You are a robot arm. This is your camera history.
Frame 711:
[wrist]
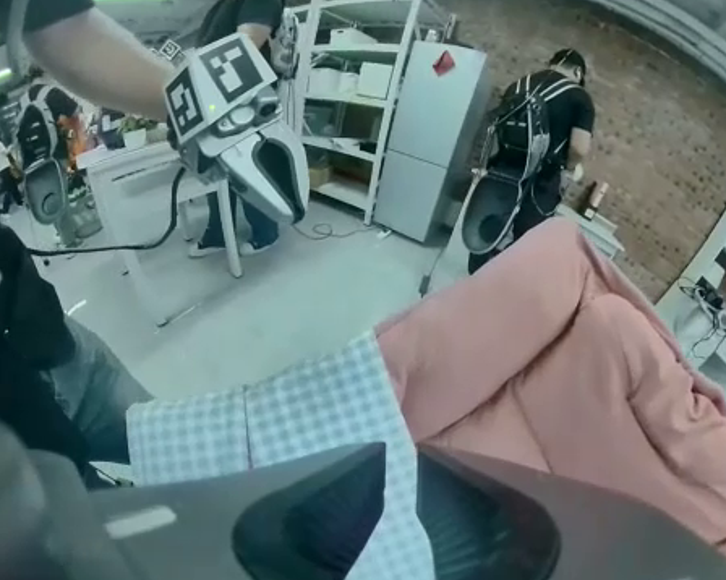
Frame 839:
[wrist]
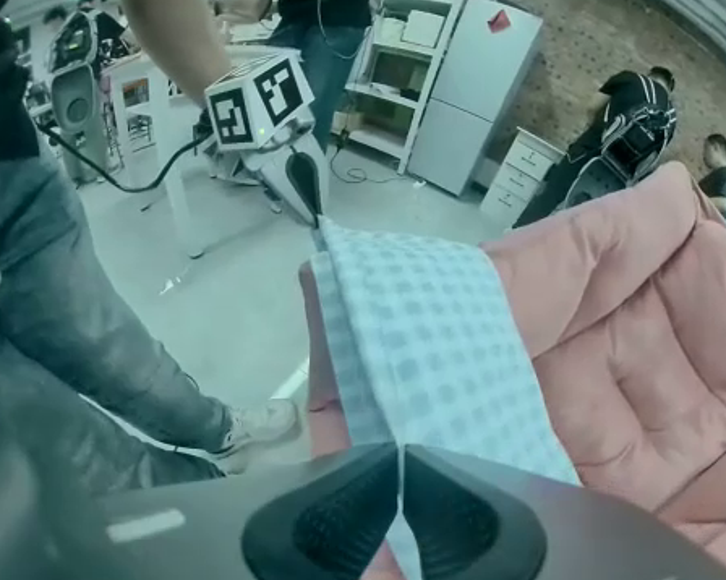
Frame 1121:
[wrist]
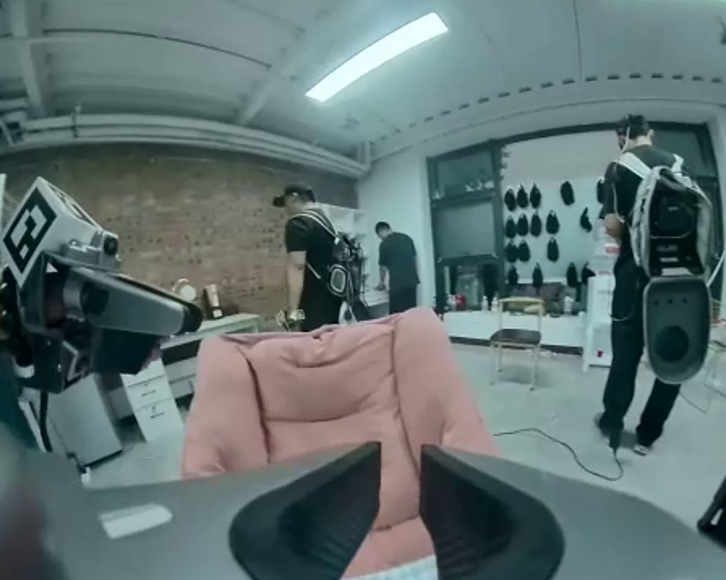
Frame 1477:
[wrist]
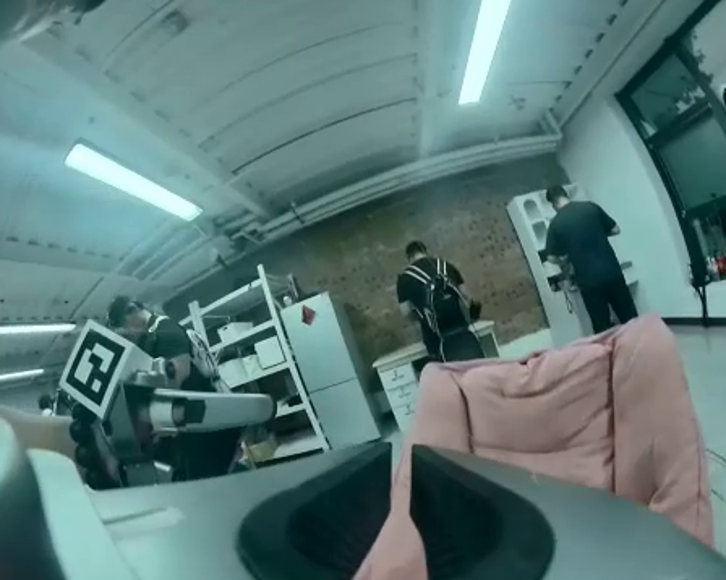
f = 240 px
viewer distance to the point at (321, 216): 280.3 centimetres.
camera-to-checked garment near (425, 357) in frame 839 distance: 17.4 centimetres.
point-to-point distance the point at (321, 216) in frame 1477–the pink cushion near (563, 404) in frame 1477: 280.8 centimetres.
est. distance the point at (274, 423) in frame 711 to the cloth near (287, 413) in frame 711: 2.1 centimetres.
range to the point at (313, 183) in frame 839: 31.5 centimetres.
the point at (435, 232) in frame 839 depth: 149.2 centimetres.
